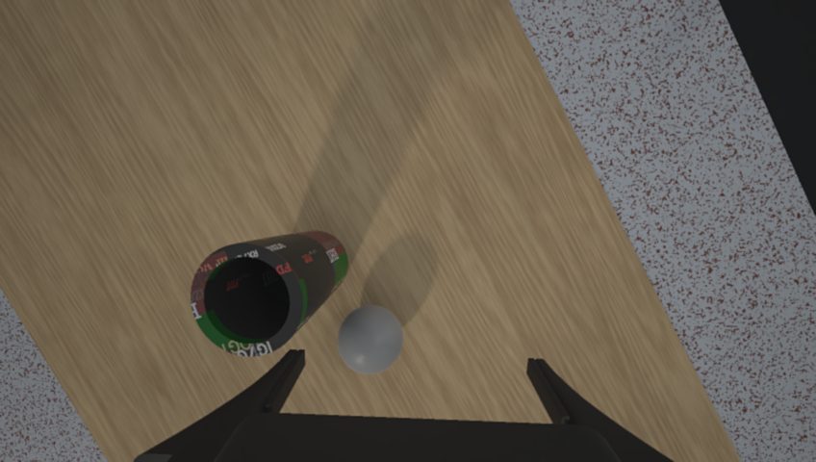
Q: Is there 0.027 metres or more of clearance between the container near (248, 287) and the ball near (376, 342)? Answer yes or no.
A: No
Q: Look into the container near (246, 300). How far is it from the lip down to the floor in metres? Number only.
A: 0.068
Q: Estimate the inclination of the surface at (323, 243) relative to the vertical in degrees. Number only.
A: 2
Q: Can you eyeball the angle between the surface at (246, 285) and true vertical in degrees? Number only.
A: 1
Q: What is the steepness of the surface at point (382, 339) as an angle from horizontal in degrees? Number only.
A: 37
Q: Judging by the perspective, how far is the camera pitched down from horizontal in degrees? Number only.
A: 84
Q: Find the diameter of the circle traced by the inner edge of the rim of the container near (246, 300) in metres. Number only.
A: 0.033
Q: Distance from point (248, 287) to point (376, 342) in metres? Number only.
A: 0.065
